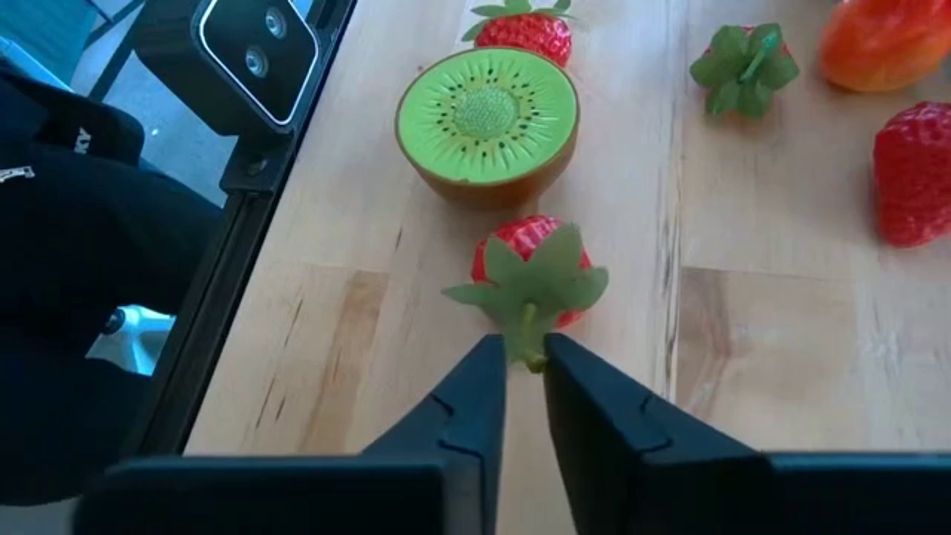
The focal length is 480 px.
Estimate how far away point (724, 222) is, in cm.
14.0
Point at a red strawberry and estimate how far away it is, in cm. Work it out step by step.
Pixel: (913, 140)
Opposite edges: (912, 109), (912, 245)
Size in the image = 245 − 109 = 136 px
Physical size ≈ 3.5 cm
Distance from the camera = focal length × physical size ÷ size in the image = 480 × 3.5 ÷ 136 = 12.4 cm
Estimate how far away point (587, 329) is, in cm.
13.5
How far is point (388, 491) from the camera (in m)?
0.034
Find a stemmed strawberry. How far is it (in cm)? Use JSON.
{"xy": [745, 67], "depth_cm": 14.2}
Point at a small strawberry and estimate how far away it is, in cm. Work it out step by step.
Pixel: (540, 284)
Opposite edges: (497, 323), (575, 226)
Size in the image = √((575 − 497)² + (323 − 226)²) = 124 px
Physical size ≈ 3.3 cm
Distance from the camera = focal length × physical size ÷ size in the image = 480 × 3.3 ÷ 124 = 12.8 cm
